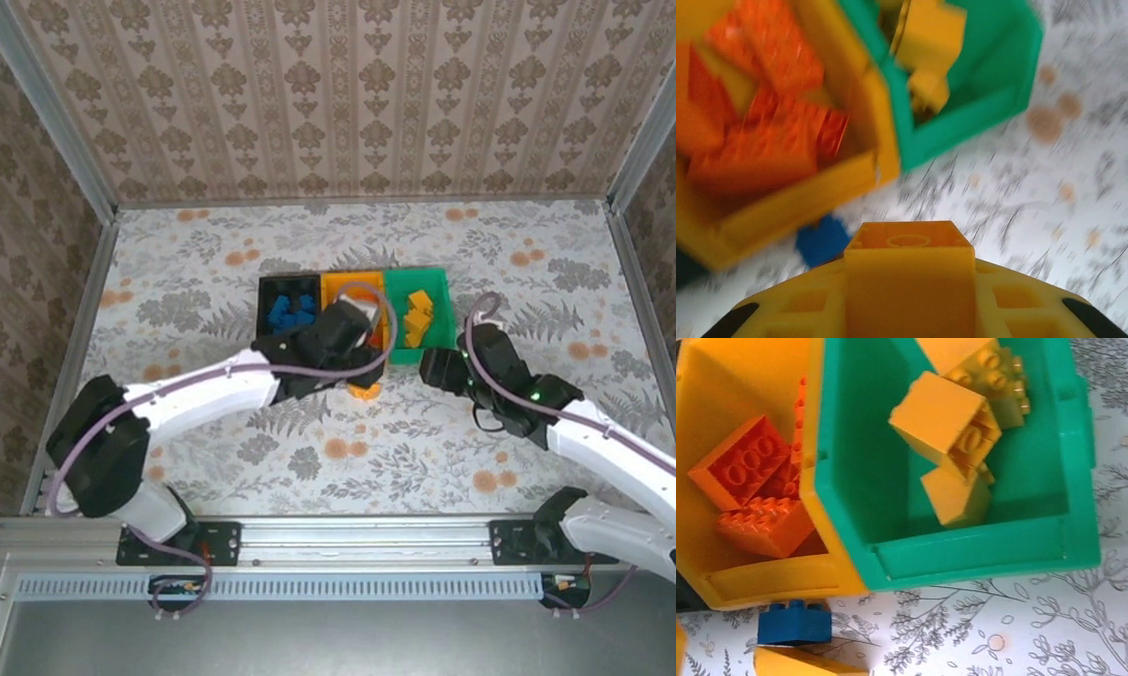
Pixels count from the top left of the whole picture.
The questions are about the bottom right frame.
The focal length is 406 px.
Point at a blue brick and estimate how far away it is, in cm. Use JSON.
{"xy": [795, 624], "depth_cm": 23.4}
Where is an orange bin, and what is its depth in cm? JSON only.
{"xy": [752, 583], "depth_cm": 24.2}
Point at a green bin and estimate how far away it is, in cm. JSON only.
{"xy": [969, 558], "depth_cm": 19.4}
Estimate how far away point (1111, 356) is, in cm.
23.2
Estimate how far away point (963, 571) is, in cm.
19.8
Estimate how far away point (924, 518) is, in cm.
24.8
